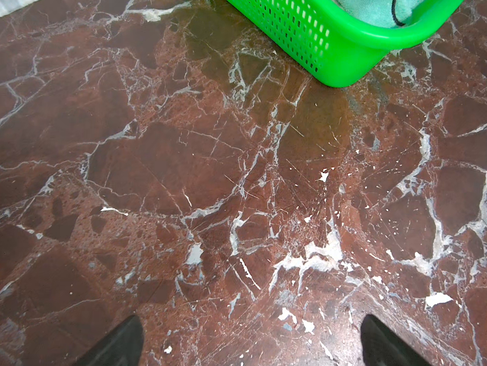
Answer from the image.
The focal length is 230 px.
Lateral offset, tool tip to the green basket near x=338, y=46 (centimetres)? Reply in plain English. In the left-right direction, the green basket near x=338, y=46 is displaced from the claw by 8.7 centimetres right.
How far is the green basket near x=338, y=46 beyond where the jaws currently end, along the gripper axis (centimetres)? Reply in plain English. For the fingertips to be even with the green basket near x=338, y=46, the arm must advance 19.4 centimetres.
